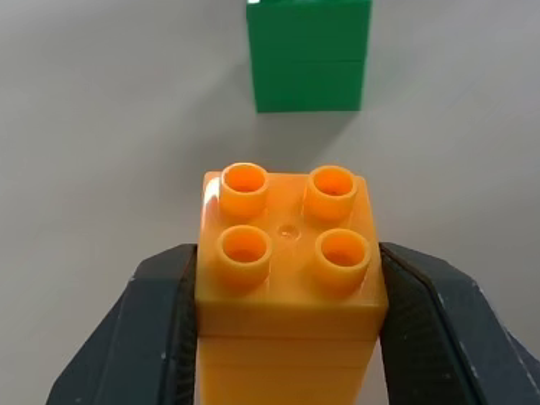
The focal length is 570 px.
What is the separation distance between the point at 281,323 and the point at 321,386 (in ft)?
0.078

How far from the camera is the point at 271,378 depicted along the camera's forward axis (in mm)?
104

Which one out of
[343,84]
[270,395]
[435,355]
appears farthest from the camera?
[343,84]

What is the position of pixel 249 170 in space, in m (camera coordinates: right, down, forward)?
(-0.004, -0.005, 0.100)

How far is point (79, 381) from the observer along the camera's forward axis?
63mm

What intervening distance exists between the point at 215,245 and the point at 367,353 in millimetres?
33

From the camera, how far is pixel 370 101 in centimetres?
17.0

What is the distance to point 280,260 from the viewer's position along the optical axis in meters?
0.093

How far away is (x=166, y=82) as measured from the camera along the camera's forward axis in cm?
18.4

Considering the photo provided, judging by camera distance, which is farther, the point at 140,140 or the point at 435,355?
the point at 140,140

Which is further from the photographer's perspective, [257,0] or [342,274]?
[257,0]

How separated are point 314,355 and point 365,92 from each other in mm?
97

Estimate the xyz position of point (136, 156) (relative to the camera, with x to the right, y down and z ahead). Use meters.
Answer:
(-0.040, -0.014, 0.168)

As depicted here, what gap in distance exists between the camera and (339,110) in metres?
0.168

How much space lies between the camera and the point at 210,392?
10.9 cm

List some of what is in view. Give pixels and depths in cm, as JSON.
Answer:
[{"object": "green cube", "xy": [308, 16], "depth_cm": 14.4}, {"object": "orange cube", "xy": [290, 284], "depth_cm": 8.9}]

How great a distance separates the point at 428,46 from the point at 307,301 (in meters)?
0.120

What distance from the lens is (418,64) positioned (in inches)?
6.90
